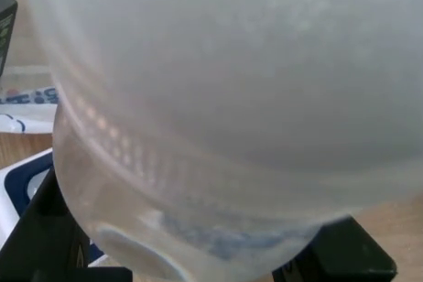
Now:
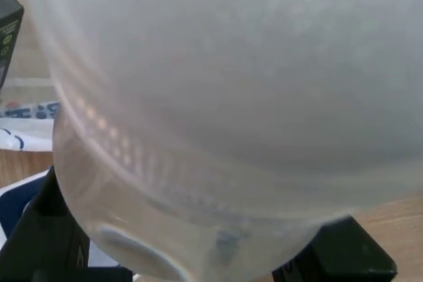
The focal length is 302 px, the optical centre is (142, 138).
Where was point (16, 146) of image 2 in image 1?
[18, 129]
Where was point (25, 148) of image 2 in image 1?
[26, 131]
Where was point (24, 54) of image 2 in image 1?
[20, 43]
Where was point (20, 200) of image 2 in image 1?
[25, 176]
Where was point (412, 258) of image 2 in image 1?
[384, 219]
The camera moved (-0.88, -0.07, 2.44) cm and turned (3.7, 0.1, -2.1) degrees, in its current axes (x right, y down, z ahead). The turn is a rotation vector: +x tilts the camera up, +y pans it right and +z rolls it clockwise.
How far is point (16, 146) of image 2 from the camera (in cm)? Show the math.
In image 1: (18, 129)
Lens distortion: small
Corrected for the turn = (18, 129) rotated by (-3.7, -0.1, 2.1) degrees = (17, 144)
Parallax in y = 144 - 146 = -2 px, too small to triangulate
Depth: about 20.5 cm
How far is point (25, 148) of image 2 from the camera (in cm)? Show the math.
In image 1: (26, 131)
Lens distortion: small
Corrected for the turn = (26, 131) rotated by (-3.7, -0.1, 2.1) degrees = (25, 146)
Parallax in y = 146 - 148 = -2 px, too small to triangulate
Depth: about 21.0 cm
